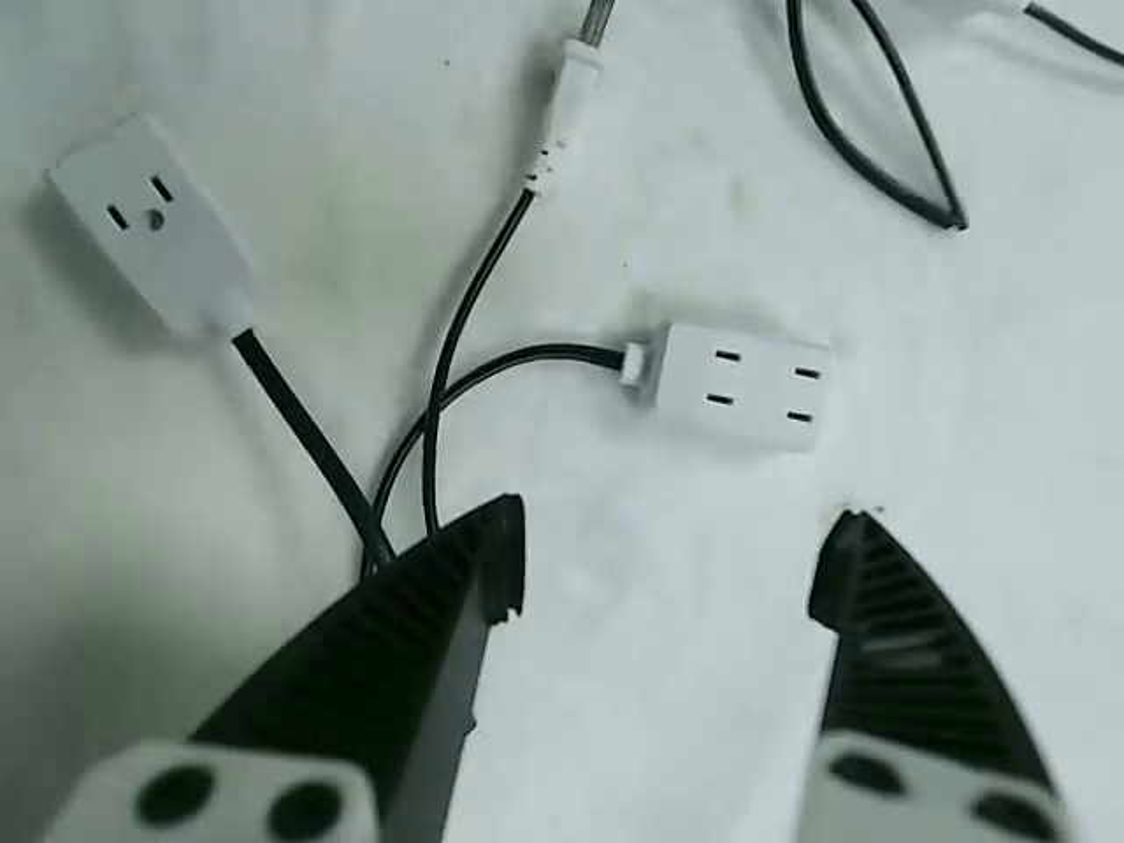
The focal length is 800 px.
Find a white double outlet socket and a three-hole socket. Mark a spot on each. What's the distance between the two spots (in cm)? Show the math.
White double outlet socket: at (738, 387), depth ≈ 20.7 cm
Three-hole socket: at (150, 222), depth ≈ 19.4 cm
Gap in the image plane ≈ 15.1 cm
Depth gap = 20.7 − 19.4 = 1.3 cm
Straight-line distance = √(gap in the image plane² + depth gap²) = √(15.1² + 1.3²) = 15.2 cm
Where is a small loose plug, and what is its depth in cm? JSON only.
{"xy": [573, 90], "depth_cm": 20.4}
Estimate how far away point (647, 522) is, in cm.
22.3
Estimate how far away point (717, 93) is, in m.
0.228
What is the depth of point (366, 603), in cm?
10.4
